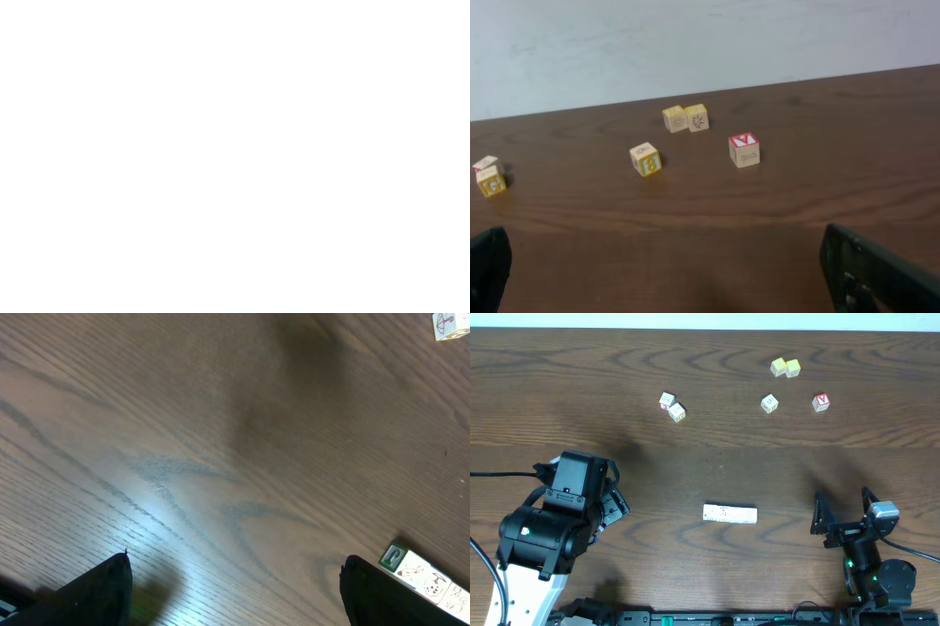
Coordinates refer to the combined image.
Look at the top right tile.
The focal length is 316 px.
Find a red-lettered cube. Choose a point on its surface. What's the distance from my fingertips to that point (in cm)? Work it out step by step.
Where the fingertips would meet: pixel (658, 253), depth ≈ 9.5 cm
Red-lettered cube: pixel (744, 148), depth ≈ 37.4 cm
Forward = object depth − fingertip depth = 37.4 − 9.5 = 27.9 cm
Right of the fingertips ≈ 10.2 cm
Down from the fingertips ≈ -2.1 cm
Total distance = √(forward² + right² + down²) = √(27.9² + 10.2² + (-2.1)²) = 29.8 cm
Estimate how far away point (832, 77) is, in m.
0.55
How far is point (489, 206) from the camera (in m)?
0.43
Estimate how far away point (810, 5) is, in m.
0.50
